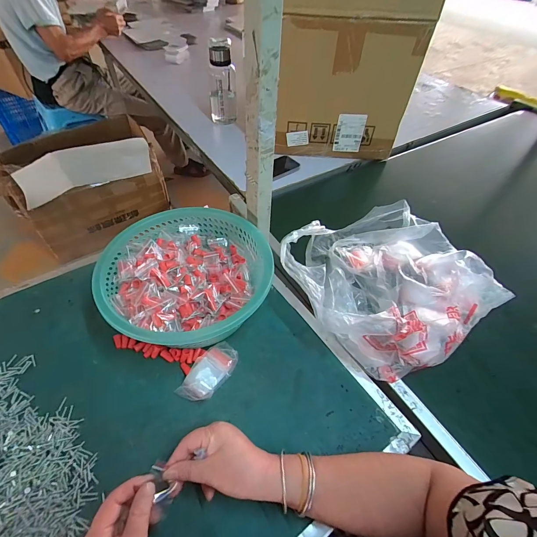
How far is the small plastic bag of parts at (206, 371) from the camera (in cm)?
45.2
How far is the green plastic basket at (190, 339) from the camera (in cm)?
51.8
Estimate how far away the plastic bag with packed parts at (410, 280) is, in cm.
53.0
